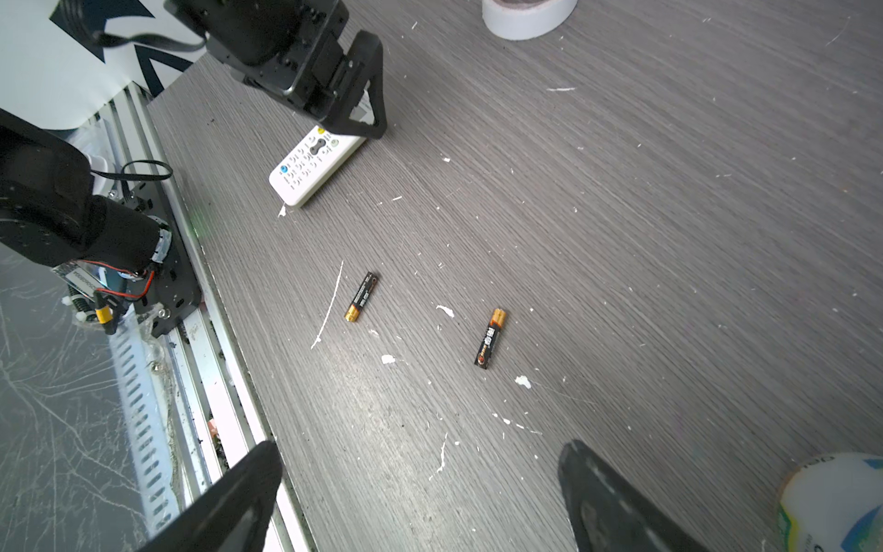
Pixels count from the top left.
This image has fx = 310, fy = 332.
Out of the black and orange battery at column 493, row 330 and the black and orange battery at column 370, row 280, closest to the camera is the black and orange battery at column 493, row 330.
